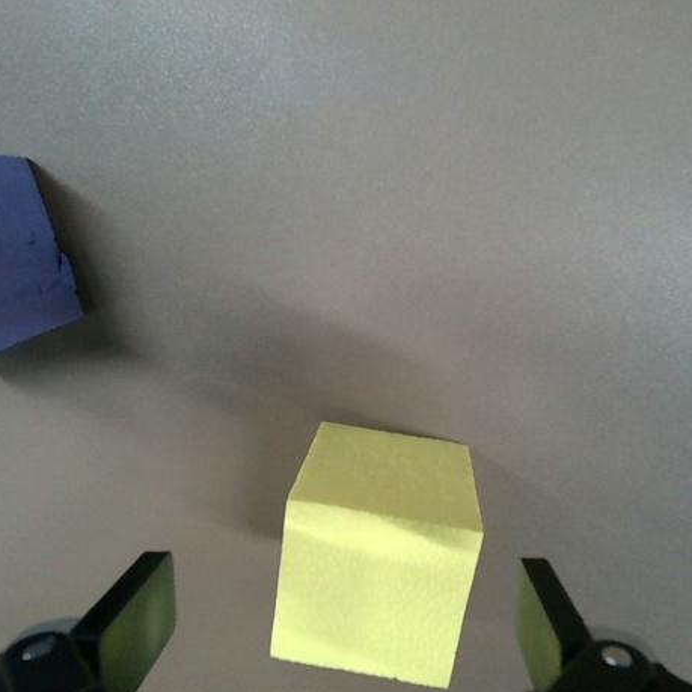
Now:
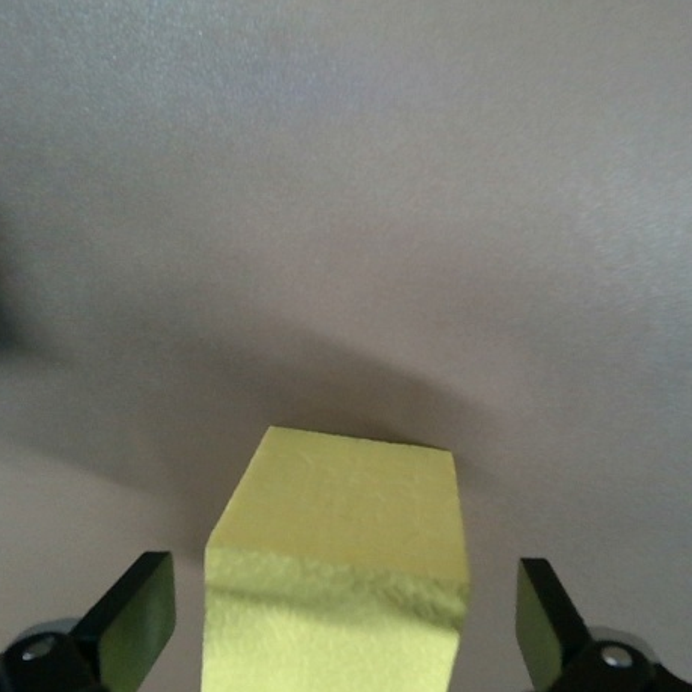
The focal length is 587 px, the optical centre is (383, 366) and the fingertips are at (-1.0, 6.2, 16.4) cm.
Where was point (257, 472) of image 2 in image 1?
[317, 453]
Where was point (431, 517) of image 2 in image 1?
[452, 489]
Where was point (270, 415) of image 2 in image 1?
[323, 412]
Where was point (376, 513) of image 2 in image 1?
[410, 484]
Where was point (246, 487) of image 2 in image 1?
[310, 463]
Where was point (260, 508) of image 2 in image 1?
[322, 477]
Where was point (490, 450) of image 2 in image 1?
[498, 444]
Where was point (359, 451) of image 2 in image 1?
[394, 442]
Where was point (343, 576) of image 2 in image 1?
[388, 525]
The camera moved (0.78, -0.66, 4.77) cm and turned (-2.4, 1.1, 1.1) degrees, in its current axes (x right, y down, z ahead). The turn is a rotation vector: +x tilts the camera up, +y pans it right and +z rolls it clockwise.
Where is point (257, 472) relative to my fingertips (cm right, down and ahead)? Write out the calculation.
Same point in image 1: (317, 453)
Lens distortion: small
Corrected for the turn = (317, 453) rotated by (2.4, -1.1, -1.1) degrees = (307, 430)
Parallax in x = 307 - 257 = 50 px
Pixels from centre = 307 - 383 = -76 px
Depth = (focal length * move right - pixels from centre * move ahead) / parallax = (587 * 0.78 - (-76) * 4.77) / 50 = (457.86 - (-362.52)) / 50 = 820.38 / 50 = 16.4 cm
Right of the camera = (x - centre x) * depth / focal length = (257 - 383) * 16.4 / 587 = -3.5 cm
Down from the camera = (y - centre y) * depth / focal length = (472 - 366) * 16.4 / 587 = 3.0 cm
Offset = (right, down, depth) - fingertips = (-3.5, 3.0, 16.4) - (-1.0, 6.2, 16.4) = (-2.5, -3.2, 0.0) cm
Would closing now pinch that exact spot? no
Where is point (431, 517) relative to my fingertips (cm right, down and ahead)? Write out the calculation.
Same point in image 1: (452, 489)
Lens distortion: small
Corrected for the turn = (452, 489) rotated by (2.4, -1.1, -1.1) degrees = (442, 462)
Parallax in y = 462 - 517 = -55 px
Pixels from centre = 462 - 366 = 96 px
Depth = (focal length * move down - pixels from centre * move ahead) / parallax = (587 * (-0.66) - 96 * 4.77) / (-55) = (-387.42 - 457.92) / (-55) = -845.34 / (-55) = 15.4 cm
Right of the camera = (x - centre x) * depth / focal length = (431 - 383) * 15.4 / 587 = 1.3 cm
Down from the camera = (y - centre y) * depth / focal length = (517 - 366) * 15.4 / 587 = 4.0 cm
Offset = (right, down, depth) - fingertips = (1.3, 4.0, 15.4) - (-1.0, 6.2, 16.4) = (2.3, -2.2, -1.0) cm
Would closing now pinch that exact spot? no
